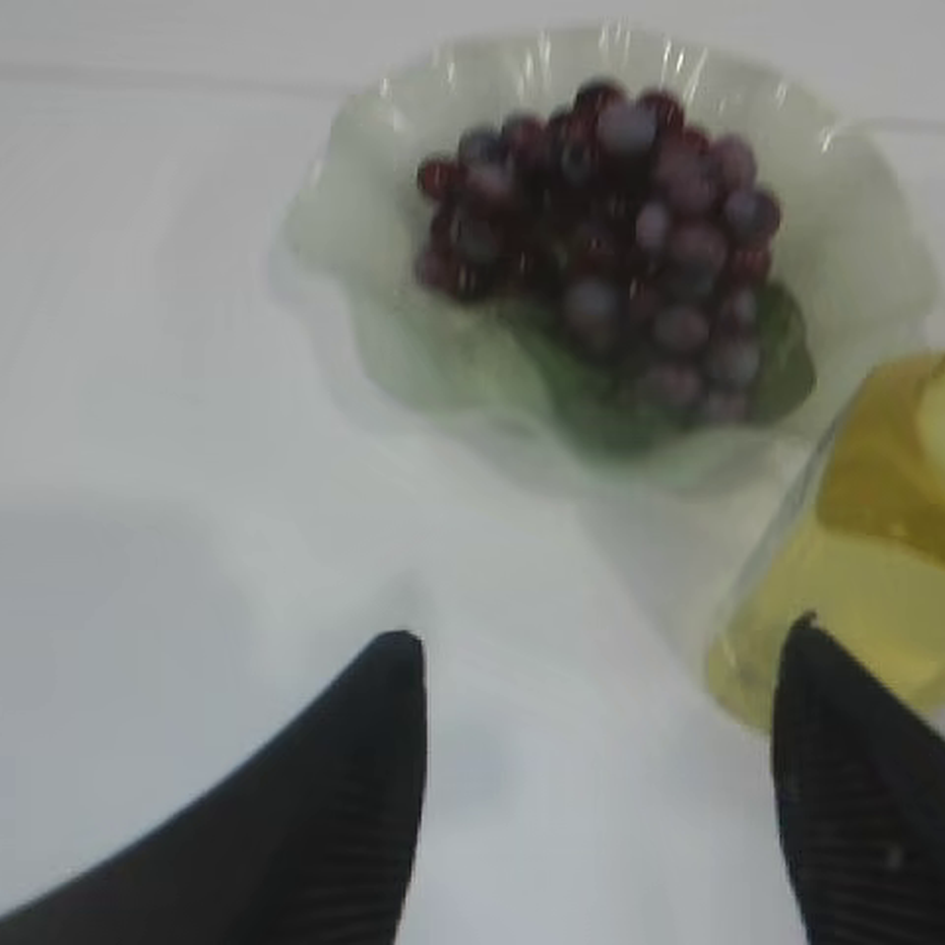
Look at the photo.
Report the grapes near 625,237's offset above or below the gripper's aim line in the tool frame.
up: 2.1 centimeters
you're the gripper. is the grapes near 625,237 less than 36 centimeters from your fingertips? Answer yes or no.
yes
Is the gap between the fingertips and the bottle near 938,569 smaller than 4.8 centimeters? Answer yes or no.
no
